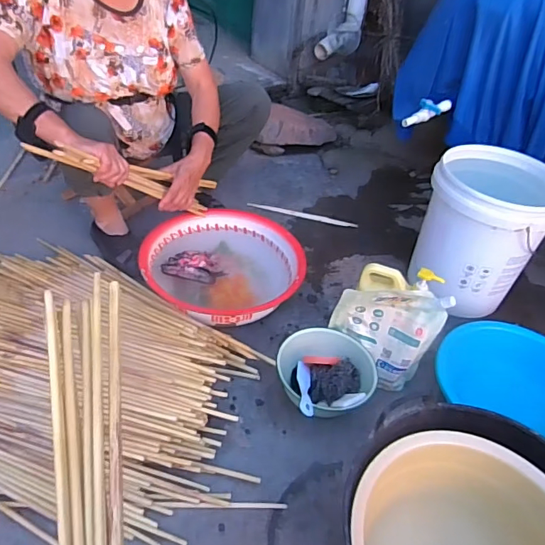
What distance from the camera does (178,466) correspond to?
82.7cm

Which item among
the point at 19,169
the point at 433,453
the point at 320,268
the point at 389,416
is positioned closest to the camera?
the point at 389,416

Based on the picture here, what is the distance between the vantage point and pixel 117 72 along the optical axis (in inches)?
40.99

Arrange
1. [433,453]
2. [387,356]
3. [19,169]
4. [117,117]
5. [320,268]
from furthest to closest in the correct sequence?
[19,169] > [320,268] > [117,117] > [387,356] > [433,453]

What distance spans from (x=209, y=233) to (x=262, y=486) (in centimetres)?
65.0

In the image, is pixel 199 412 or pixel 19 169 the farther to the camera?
pixel 19 169

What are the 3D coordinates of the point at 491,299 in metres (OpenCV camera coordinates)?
(0.531, 0.066, 1.156)

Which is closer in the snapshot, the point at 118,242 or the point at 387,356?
the point at 387,356

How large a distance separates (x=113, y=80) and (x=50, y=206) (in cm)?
47.5

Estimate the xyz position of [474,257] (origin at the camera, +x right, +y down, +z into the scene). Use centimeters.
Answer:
(45.7, -3.3, 108.1)

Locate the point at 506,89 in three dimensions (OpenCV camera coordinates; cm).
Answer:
(60.4, -47.3, 123.3)

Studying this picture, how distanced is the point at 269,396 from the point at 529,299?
73.9cm

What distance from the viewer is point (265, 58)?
2.090 metres

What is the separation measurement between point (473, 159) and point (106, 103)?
840 mm

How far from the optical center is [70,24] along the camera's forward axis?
3.141 feet

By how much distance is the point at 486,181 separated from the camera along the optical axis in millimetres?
1086

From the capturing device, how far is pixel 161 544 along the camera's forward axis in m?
0.746

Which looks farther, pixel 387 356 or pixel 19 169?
pixel 19 169

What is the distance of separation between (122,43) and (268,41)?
45.95 inches

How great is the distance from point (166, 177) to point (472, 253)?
70.3cm

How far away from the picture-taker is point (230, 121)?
1193 mm

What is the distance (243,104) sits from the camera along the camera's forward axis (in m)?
1.183

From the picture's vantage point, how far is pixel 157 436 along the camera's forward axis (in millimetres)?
834
